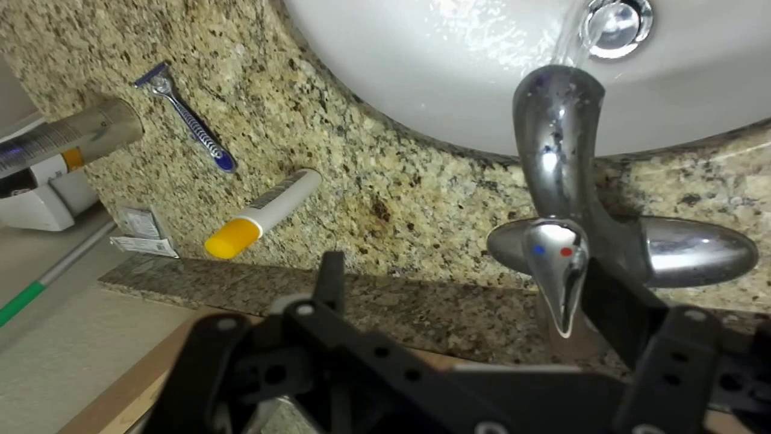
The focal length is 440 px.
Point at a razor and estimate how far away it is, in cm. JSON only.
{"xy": [190, 117], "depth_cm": 45.2}
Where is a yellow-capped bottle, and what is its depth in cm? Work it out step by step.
Location: (264, 210)
Edge pixels: (211, 255), (317, 171)
Size in pixels = sqrt((317 - 211)^2 + (255 - 171)^2) = 135 px
Physical size ≈ 11.7 cm
Depth = focal length * physical size / size in pixels = 440 * 11.7 / 135 = 38.1 cm
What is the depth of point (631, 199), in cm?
26.8
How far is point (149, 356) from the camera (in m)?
0.451
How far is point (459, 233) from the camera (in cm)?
35.7
